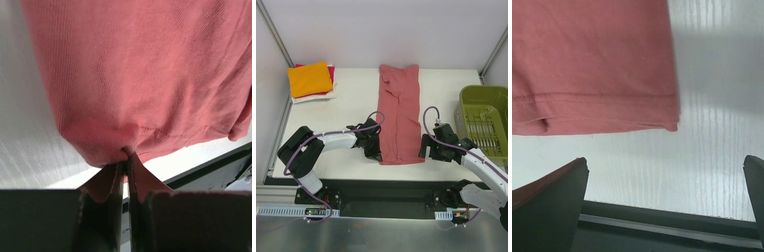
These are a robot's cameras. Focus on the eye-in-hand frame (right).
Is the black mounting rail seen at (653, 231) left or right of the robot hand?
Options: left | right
left
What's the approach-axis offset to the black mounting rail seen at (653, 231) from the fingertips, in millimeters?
9 mm
